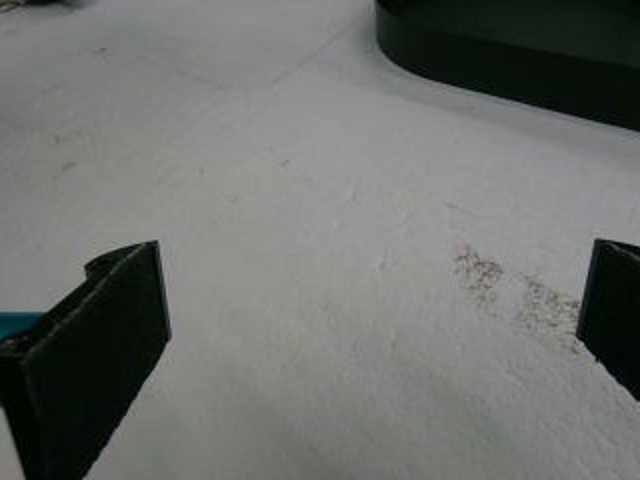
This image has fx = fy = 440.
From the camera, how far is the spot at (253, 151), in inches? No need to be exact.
about 9 inches

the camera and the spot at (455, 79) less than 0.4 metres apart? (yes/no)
yes

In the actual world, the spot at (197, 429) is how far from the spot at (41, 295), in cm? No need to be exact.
about 10 centimetres

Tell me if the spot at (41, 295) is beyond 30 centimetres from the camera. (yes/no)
no

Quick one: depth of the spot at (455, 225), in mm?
about 179 millimetres

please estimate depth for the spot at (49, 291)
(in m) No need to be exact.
about 0.19 metres

